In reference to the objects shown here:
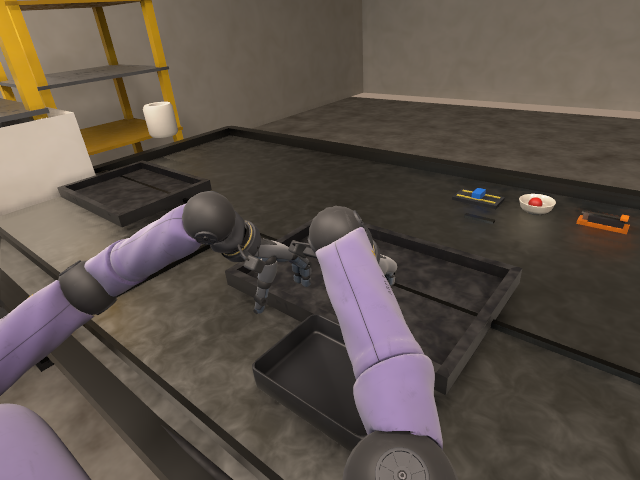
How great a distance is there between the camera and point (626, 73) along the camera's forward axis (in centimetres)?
580.8

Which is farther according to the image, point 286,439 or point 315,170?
point 315,170

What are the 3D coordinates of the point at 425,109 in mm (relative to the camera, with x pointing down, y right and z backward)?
(-2183, 1765, -6907)

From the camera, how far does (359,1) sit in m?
7.769

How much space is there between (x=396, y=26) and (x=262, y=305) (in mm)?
8168

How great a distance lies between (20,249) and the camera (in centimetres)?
154.9

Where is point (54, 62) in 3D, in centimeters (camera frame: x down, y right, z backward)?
(-184.8, -276.4, -429.8)

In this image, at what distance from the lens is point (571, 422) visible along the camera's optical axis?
781 millimetres

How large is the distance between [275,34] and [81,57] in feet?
9.806

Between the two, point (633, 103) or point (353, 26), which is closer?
point (633, 103)

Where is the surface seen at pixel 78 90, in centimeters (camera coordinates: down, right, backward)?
(-164.3, -265.4, -453.8)

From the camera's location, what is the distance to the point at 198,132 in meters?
5.841

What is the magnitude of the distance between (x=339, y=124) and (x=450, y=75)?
2504mm

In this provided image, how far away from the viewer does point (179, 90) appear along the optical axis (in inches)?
214.64

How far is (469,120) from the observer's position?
6099mm

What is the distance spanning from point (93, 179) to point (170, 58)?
12.533ft

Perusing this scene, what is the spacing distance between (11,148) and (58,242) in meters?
0.593

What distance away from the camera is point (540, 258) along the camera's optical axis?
1301 millimetres

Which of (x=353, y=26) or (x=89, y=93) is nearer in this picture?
(x=89, y=93)

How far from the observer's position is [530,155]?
15.124 ft

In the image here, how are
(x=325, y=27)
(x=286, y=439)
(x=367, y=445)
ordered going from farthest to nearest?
(x=325, y=27) → (x=286, y=439) → (x=367, y=445)

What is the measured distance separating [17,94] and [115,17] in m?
1.367

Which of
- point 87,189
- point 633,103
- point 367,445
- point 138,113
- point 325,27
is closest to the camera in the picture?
point 367,445
